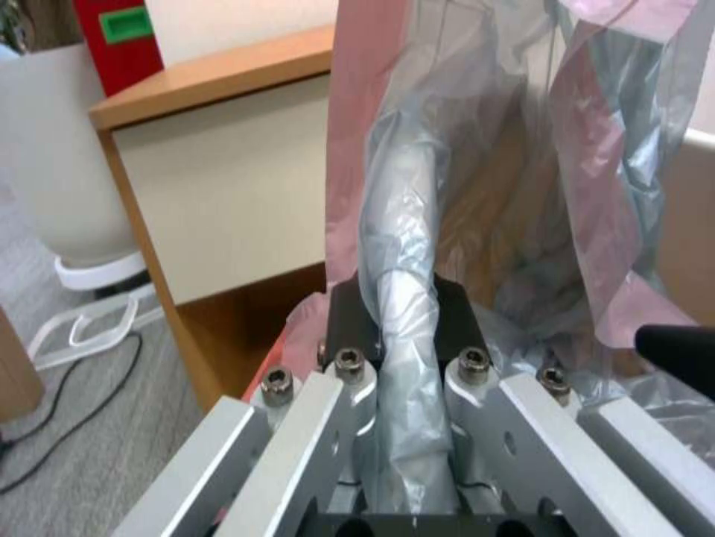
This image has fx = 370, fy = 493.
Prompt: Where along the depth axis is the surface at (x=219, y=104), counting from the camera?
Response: 326 mm

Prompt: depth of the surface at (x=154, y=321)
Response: 909 mm

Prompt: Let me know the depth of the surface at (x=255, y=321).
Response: 730 mm

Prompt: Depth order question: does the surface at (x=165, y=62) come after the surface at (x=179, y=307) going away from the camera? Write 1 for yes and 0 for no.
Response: 1

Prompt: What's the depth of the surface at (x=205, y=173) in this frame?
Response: 348 mm

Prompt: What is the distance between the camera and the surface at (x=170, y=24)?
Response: 597 mm

